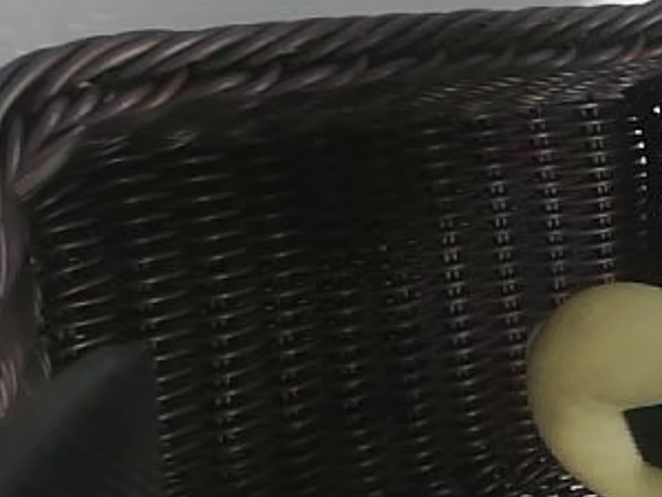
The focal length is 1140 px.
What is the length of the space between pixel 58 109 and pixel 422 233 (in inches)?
6.64

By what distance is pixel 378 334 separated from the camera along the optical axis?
364 millimetres

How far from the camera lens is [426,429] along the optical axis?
1.234 ft

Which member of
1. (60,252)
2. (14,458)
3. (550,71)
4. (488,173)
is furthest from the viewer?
(488,173)

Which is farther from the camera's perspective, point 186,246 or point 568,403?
point 186,246

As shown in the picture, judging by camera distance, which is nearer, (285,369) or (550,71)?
(550,71)

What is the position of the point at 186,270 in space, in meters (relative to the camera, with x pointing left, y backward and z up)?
(0.041, -0.335, -0.006)

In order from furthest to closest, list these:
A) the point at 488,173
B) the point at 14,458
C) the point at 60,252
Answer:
the point at 488,173 > the point at 60,252 > the point at 14,458

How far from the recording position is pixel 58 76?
21.5cm

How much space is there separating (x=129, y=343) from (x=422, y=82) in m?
0.16

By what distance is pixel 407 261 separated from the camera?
36.5cm

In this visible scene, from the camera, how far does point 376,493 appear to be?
0.37 meters

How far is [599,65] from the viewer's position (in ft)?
0.90

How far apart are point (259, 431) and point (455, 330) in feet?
0.24

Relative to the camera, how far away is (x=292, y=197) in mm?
346

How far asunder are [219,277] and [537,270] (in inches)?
4.46

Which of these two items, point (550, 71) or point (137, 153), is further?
point (137, 153)

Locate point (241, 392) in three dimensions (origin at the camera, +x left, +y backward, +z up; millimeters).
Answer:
(26, -347, -42)

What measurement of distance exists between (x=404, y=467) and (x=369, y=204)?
0.09 metres

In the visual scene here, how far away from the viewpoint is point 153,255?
1.083ft

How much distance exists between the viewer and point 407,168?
361mm

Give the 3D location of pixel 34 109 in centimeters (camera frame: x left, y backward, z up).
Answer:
(5.4, -21.6, 2.6)

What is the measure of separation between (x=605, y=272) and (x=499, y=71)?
0.16 m
